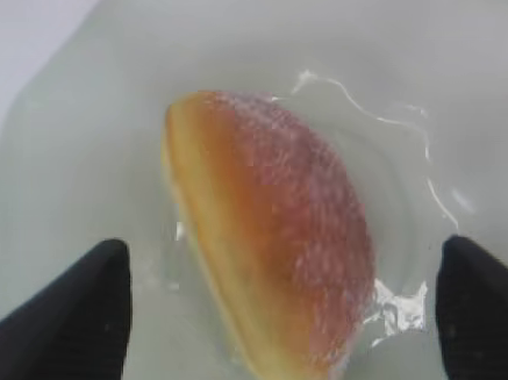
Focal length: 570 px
Prompt: How far ahead along the tool axis is the bread at column 272, row 235 from the TCP, in centimetres?
Response: about 2.8 cm

Prompt: For alignment with the bread at column 272, row 235, what lateral step should the arm take, in centimetres?
Response: 0.3 cm to the left

